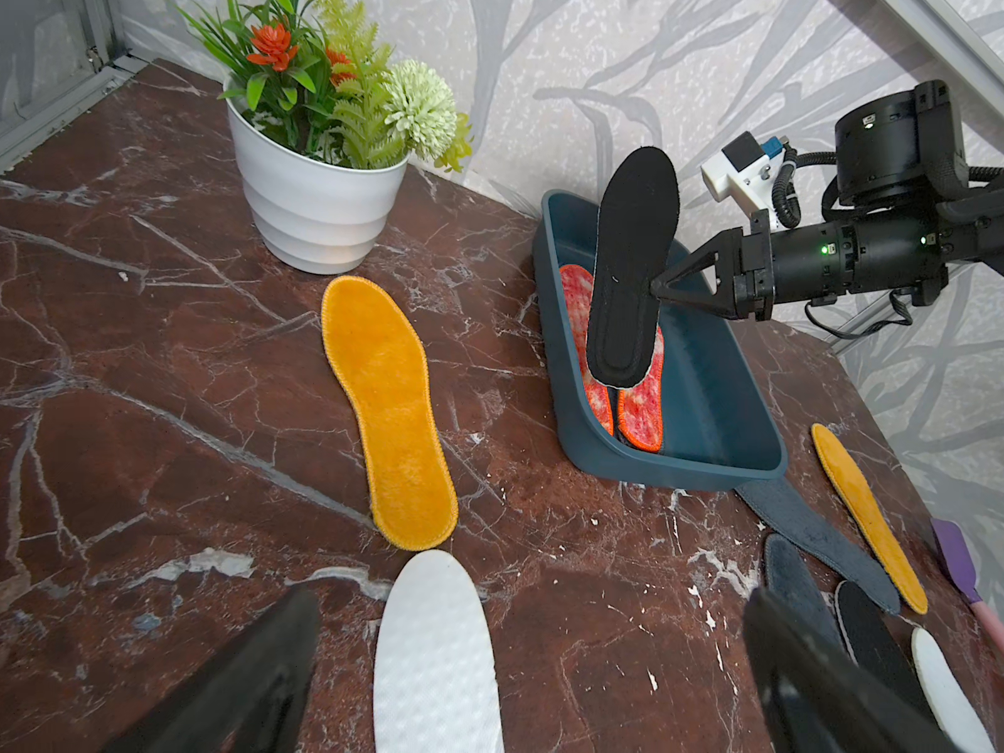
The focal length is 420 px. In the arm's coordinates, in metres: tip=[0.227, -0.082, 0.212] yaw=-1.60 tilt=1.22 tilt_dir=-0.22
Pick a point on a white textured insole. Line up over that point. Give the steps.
White textured insole: at (433, 657)
Where the gripper would land: (369, 700)
Offset right in the image: about 0.032 m
Offset up in the image: about 0.020 m
Image right, in the arm's axes = (cos(yaw), sin(yaw)) = (cos(-1.60), sin(-1.60)) = (-0.029, -1.000)
Image up, in the arm's axes = (-sin(yaw), cos(yaw)) = (1.000, -0.029)
Move = offset right * image right + offset up * image up = 0.032 * (-0.029, -1.000) + 0.020 * (1.000, -0.029) = (0.019, -0.033) m
Target = tip + move = (0.227, -0.082) + (0.019, -0.033) = (0.246, -0.115) m
Length of the move = sqrt(0.019^2 + (-0.033)^2) = 0.038 m
Lined up before moving (within 0.02 m)? 0.038 >= 0.02, so no
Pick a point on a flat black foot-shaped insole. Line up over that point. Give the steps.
Flat black foot-shaped insole: at (628, 261)
Where the gripper would land: (369, 700)
Offset right in the image: about 0.132 m
Offset up in the image: about 0.295 m
Image right, in the arm's axes = (cos(yaw), sin(yaw)) = (cos(-1.60), sin(-1.60)) = (-0.029, -1.000)
Image up, in the arm's axes = (-sin(yaw), cos(yaw)) = (1.000, -0.029)
Move = offset right * image right + offset up * image up = 0.132 * (-0.029, -1.000) + 0.295 * (1.000, -0.029) = (0.291, -0.141) m
Target = tip + move = (0.227, -0.082) + (0.291, -0.141) = (0.518, -0.223) m
Length of the move = sqrt(0.291^2 + (-0.141)^2) = 0.323 m
Lined up before moving (within 0.02 m)? 0.323 >= 0.02, so no
